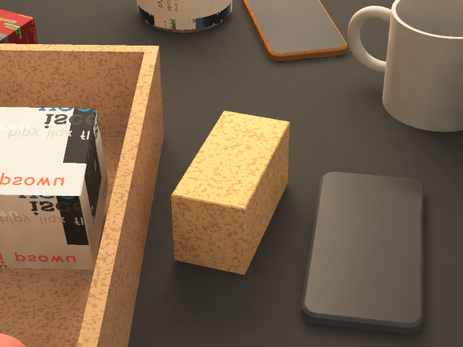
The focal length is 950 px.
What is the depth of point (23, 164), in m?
0.553
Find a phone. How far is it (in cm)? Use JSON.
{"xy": [366, 254], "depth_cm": 59.2}
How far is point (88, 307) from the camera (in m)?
0.459
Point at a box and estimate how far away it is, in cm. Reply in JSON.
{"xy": [231, 192], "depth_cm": 57.0}
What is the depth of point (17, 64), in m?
0.675
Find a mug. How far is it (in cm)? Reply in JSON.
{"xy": [418, 61], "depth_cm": 69.1}
